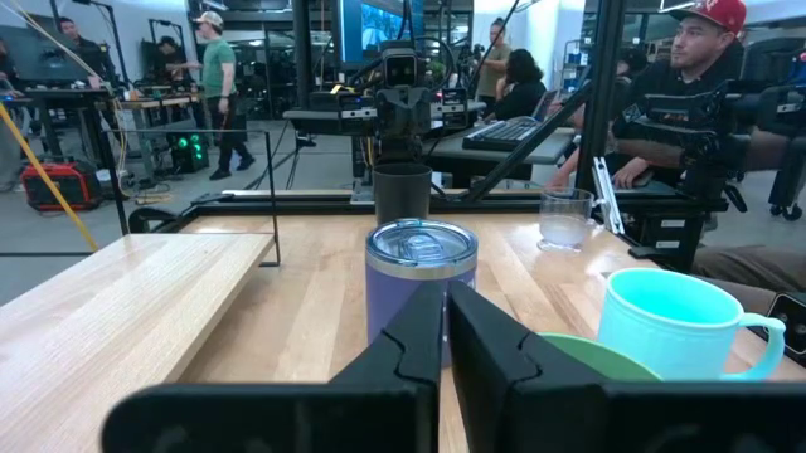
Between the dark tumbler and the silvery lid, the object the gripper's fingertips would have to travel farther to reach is the dark tumbler.
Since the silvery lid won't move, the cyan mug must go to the left in the image to meet it.
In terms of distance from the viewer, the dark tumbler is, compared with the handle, farther.
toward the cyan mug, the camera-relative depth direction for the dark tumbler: closer
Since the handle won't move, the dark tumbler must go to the right in the image to meet it.
